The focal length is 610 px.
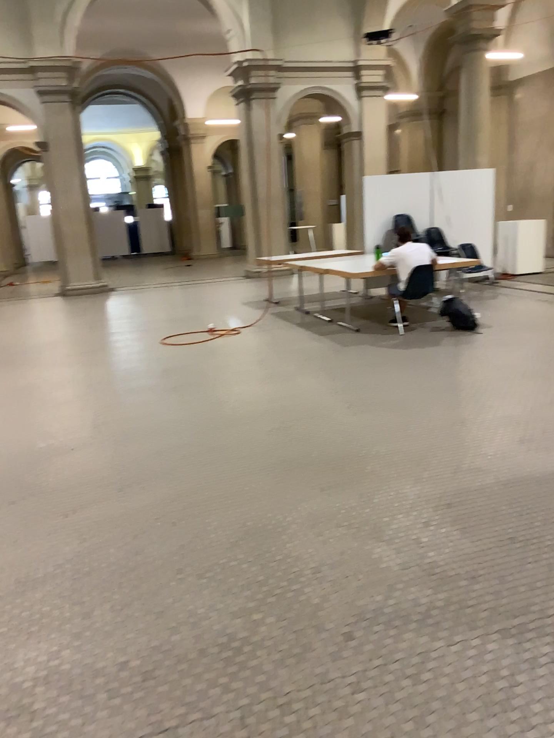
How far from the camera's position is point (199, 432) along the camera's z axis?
14.3 ft

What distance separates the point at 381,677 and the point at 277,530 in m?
1.05

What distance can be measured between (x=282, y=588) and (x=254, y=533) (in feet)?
1.57

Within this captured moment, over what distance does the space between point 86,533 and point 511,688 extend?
2.06 meters

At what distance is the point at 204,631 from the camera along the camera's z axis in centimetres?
230

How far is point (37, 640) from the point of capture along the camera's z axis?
232cm

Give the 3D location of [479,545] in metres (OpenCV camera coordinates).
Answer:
(0.91, 0.82, 2.74)

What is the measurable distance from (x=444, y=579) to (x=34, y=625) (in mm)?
1642

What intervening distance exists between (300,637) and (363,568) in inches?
19.8

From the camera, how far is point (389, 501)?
126 inches

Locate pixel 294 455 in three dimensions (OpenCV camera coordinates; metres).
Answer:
(0.12, 0.60, 3.87)

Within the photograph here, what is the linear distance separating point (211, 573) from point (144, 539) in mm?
495

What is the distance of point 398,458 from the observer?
12.3ft

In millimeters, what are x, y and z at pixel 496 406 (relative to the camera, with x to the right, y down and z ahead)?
(1599, 331, 4445)

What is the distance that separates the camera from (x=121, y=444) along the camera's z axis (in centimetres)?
425

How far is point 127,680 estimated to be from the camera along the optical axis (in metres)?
2.08

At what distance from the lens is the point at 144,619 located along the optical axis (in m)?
2.39

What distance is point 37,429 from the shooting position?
4.64 m
